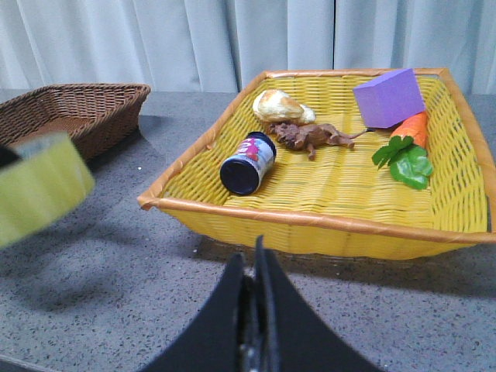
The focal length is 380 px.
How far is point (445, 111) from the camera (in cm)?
47.6
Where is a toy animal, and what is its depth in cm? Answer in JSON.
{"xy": [314, 137], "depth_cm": 51.2}
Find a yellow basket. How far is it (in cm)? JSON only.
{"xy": [309, 224], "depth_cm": 28.9}
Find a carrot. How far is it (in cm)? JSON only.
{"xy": [411, 143], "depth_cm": 44.2}
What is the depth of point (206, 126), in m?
0.66
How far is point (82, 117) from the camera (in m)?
0.71
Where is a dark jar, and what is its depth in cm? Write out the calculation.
Position in the image: (249, 163)
Opposite edges: (236, 152), (263, 177)
Size in pixels = sqrt((263 - 236)^2 + (177 - 152)^2) = 37 px
Actual size ≈ 4.2 cm
Depth = focal length * actual size / size in pixels = 380 * 4.2 / 37 = 43.1 cm
